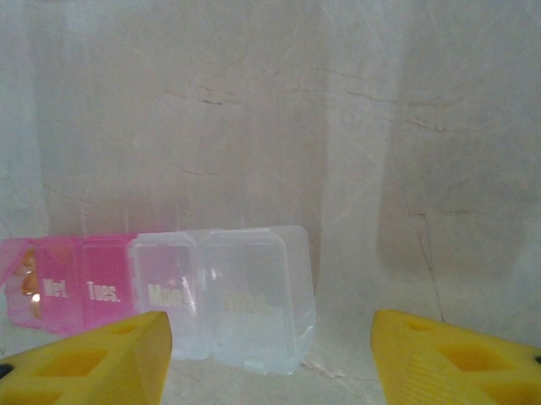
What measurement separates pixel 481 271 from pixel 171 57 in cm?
12.7

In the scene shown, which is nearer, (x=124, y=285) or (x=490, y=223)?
(x=490, y=223)

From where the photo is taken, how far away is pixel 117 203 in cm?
14.6

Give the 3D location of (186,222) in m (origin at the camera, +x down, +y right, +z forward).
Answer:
(0.007, -0.031, 0.130)

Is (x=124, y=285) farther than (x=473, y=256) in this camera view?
Yes

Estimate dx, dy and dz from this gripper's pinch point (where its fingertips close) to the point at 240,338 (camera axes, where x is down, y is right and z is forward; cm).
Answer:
(0.4, -0.9, 0.3)

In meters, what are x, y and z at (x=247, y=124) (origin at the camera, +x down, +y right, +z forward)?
(-0.028, -0.007, 0.115)

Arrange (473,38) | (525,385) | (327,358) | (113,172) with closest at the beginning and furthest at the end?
(525,385) → (473,38) → (327,358) → (113,172)

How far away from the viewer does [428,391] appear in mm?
64

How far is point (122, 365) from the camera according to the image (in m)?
0.06

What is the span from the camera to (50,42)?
16.1 cm

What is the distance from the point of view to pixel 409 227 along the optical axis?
9.4 centimetres

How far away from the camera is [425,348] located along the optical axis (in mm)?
67

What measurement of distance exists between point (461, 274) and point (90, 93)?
16.2cm

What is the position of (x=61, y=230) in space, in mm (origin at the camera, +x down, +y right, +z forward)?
(14, -103, 165)

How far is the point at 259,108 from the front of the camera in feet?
0.37

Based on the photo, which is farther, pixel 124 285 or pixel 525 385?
pixel 124 285

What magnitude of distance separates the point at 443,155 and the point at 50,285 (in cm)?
15.1

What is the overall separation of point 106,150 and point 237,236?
8.6 centimetres

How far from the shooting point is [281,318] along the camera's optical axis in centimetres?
9.3

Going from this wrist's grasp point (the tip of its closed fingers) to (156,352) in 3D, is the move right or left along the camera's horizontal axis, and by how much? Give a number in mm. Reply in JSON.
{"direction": "left", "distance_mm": 29}

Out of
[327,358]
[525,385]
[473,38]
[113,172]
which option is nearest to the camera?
[525,385]

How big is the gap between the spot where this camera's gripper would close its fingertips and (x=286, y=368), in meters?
0.02

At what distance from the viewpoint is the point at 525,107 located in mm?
81

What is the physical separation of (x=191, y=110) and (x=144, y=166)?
0.03 meters

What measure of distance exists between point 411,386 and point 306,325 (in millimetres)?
40

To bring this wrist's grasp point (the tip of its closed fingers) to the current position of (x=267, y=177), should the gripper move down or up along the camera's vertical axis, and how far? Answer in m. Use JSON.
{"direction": "up", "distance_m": 0.044}
